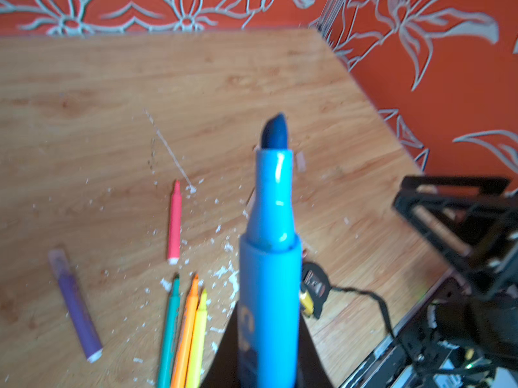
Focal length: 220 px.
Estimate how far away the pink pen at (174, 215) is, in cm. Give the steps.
True size ≈ 12.3 cm
Endpoints: (172, 264), (177, 180)
Size in the image = √((177 - 172)² + (264 - 180)²) = 84 px
Distance = focal length · true size / size in the image = 220 · 12.3 / 84 = 32.2 cm
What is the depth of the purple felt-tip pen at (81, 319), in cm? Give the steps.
True size ≈ 13.6 cm
Endpoints: (53, 249), (97, 359)
Size in the image = √((97 - 53)² + (359 - 249)²) = 118 px
Distance = focal length · true size / size in the image = 220 · 13.6 / 118 = 25.4 cm
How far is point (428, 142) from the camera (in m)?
0.605
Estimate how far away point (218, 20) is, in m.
0.568
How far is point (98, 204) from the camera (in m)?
0.318
